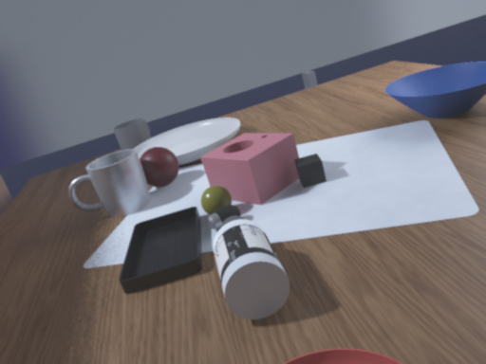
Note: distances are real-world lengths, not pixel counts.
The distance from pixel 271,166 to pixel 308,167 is 1.9 in.
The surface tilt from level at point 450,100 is 46 deg.
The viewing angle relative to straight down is 69 deg.
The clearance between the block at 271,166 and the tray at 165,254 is 2.0 in.
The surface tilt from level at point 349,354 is 70 deg.
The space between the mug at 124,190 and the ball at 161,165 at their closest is 0.2 in.
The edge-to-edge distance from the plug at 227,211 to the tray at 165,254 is 0.5 in.
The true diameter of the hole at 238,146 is 1.8 in.
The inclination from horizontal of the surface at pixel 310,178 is 90 deg.
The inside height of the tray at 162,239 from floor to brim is 0.5 in.
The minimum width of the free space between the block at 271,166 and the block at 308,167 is 0.2 in.
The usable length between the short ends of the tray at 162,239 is 5.5 in.
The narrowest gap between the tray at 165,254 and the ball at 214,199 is 0.3 in.
